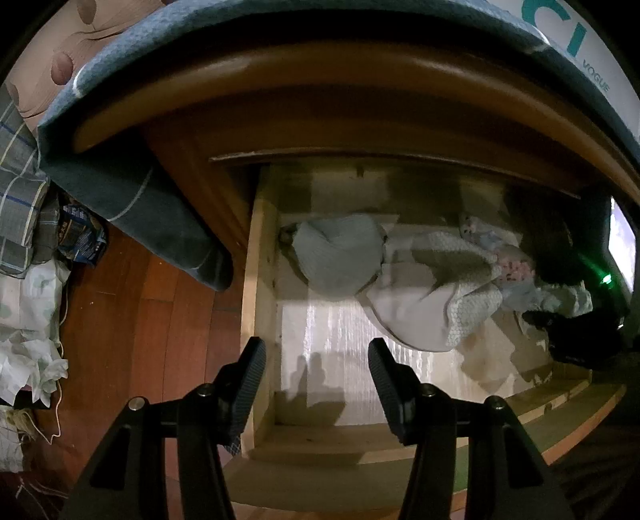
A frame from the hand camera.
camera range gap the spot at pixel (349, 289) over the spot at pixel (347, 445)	7.1 cm.
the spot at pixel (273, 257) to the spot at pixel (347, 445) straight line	17.3 cm.
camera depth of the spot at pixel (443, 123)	9.1 cm.
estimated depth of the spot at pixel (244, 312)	16.6 cm.
